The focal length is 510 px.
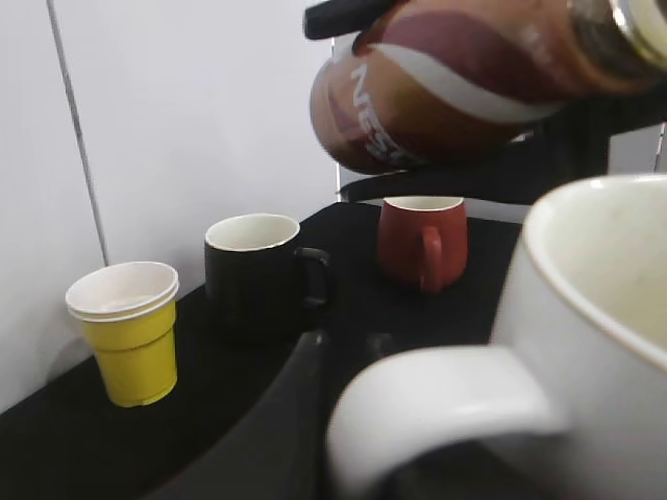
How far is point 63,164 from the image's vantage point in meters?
0.383

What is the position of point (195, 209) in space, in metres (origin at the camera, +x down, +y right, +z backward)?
(-0.023, -0.138, -0.512)

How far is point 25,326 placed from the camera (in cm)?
37.1

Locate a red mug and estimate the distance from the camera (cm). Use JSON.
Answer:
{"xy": [423, 239], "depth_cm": 48.2}

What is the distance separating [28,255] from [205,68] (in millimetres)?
238

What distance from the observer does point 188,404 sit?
36.4 cm

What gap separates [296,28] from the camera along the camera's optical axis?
2.041ft

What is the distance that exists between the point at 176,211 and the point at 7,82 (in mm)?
181

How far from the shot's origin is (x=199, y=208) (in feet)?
1.697

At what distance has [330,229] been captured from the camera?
2.149 ft

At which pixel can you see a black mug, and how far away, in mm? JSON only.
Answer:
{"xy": [256, 271], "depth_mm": 413}

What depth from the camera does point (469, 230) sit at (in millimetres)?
638

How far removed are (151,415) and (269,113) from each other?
1.196ft

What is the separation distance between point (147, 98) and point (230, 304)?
7.53 inches

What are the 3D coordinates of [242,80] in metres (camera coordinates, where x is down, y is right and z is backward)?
(-0.162, -0.097, -0.548)

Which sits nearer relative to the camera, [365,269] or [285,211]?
[365,269]

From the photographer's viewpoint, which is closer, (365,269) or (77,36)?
(77,36)

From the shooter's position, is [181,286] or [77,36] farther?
[181,286]

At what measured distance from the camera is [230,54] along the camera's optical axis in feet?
1.731

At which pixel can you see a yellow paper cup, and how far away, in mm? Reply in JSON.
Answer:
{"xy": [124, 334], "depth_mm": 340}
